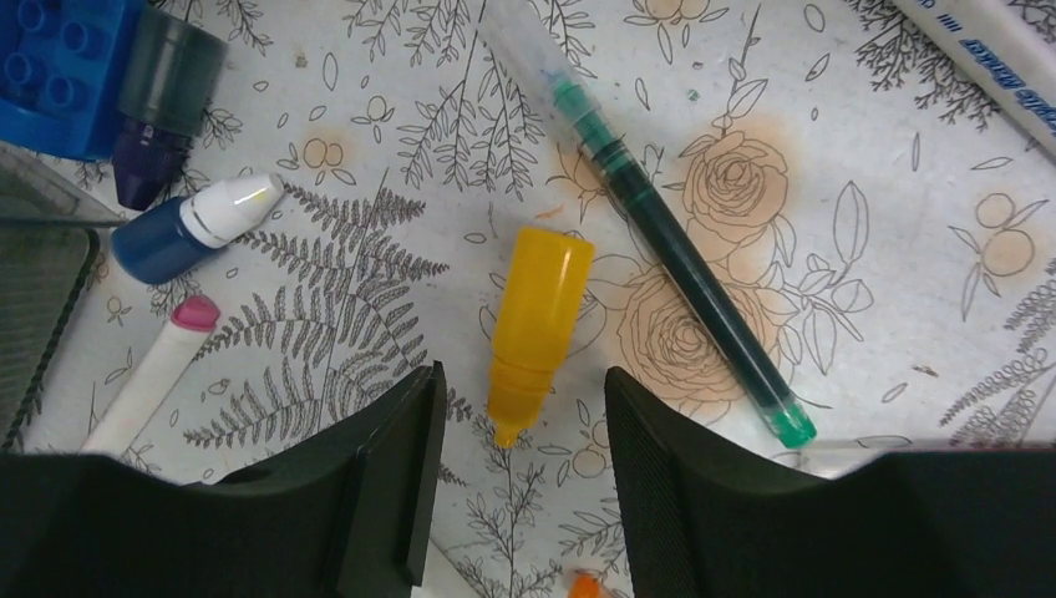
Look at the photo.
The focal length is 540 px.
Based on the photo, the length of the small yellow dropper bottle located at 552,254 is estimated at 6.1 cm.
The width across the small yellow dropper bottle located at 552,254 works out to 2.0 cm.
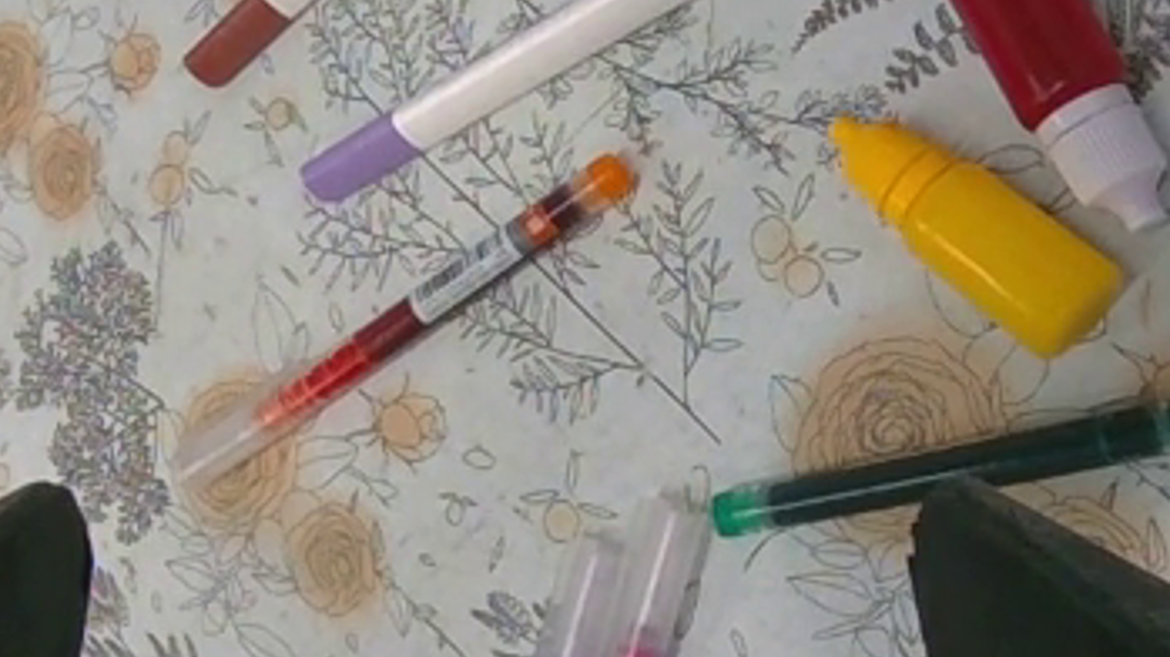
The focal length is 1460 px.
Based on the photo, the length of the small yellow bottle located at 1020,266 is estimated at 6.1 cm.
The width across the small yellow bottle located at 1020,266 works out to 2.0 cm.
